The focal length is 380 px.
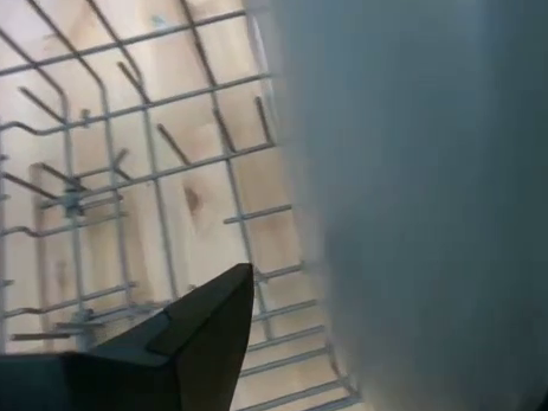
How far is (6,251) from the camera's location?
33.8 centimetres

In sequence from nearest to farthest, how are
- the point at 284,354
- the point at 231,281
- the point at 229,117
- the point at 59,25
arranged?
the point at 231,281
the point at 284,354
the point at 229,117
the point at 59,25

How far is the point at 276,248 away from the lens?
1.009 feet

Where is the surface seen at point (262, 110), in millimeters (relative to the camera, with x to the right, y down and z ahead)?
(-10, -88, 361)

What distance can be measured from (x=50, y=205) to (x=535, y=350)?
375 millimetres

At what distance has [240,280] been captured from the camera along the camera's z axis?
9.1 cm

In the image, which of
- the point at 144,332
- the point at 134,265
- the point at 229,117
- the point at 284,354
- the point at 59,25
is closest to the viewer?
the point at 144,332

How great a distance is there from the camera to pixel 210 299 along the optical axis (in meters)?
0.080

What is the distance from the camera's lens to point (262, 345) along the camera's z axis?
282 mm

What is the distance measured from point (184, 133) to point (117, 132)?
0.064m

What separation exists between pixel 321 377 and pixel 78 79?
36.8 cm

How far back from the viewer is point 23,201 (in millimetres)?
356

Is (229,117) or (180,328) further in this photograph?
(229,117)

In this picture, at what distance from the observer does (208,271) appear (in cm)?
30.8

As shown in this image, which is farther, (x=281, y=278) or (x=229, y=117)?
(x=229, y=117)

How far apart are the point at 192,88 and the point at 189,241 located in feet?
0.520

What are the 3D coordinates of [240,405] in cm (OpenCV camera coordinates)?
(-2.3, 14.0, 26.9)

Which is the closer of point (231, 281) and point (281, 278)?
point (231, 281)

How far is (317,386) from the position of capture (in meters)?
0.262

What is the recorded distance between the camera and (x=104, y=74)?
40.6 centimetres

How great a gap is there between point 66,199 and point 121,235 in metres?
0.064

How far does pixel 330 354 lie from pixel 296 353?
0.025 metres

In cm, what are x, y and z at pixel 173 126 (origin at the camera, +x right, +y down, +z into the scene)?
(-9.3, -7.4, 37.0)
